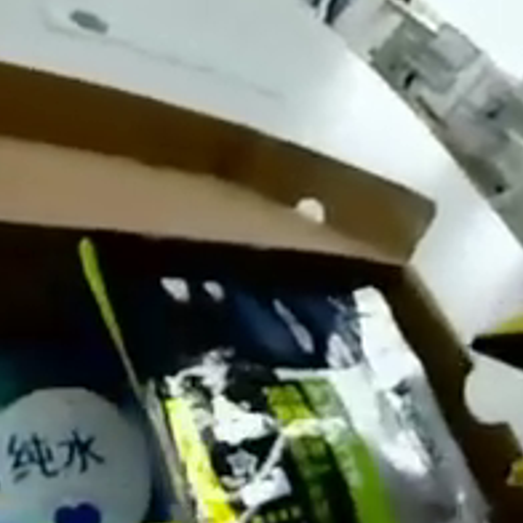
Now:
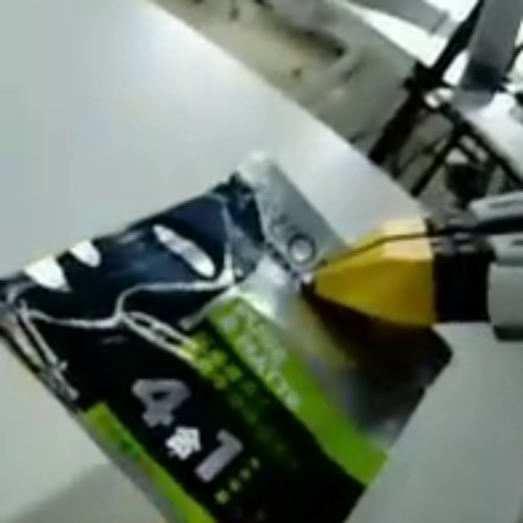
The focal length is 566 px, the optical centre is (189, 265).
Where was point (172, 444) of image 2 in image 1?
moved
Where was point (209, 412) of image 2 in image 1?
moved
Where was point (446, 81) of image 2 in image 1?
out of view
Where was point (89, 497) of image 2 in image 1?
hidden
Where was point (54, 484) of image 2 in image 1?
hidden
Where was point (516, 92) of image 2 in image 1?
out of view
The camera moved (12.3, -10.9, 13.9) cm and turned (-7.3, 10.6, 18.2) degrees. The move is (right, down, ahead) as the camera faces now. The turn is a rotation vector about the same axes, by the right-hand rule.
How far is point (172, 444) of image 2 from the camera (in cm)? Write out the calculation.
Match in image 1: it moved, so can't triangulate
Depth by eye ~ 14.8 cm
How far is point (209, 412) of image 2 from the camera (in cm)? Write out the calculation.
Match in image 1: it moved, so can't triangulate
Depth by eye ~ 15.6 cm
